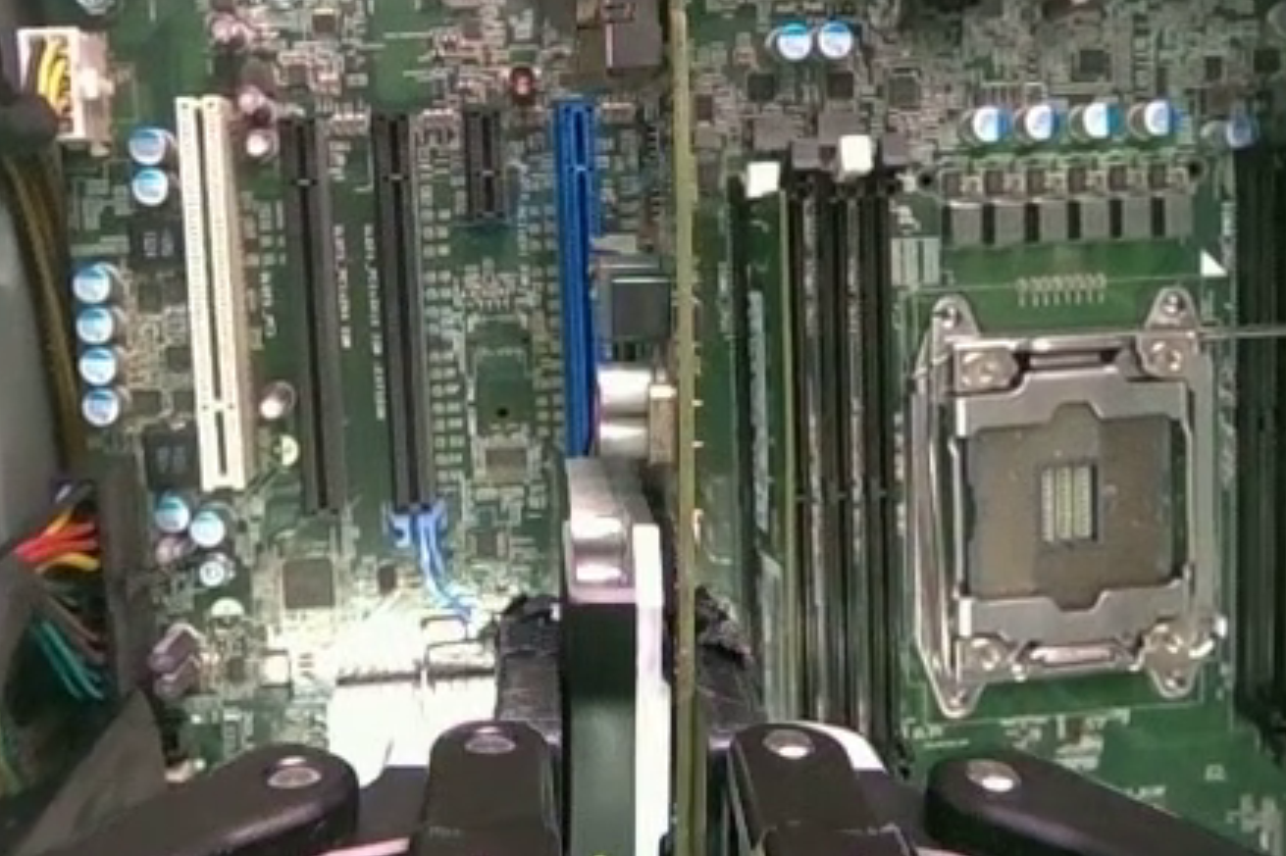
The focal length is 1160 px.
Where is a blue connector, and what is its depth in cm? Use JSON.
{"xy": [575, 116], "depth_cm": 25.7}
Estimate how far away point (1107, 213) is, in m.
0.268
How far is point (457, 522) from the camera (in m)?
0.271
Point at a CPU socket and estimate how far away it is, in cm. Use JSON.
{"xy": [1066, 460], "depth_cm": 27.8}
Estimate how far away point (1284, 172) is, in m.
0.271
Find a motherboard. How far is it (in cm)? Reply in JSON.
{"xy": [1052, 169], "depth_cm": 27.4}
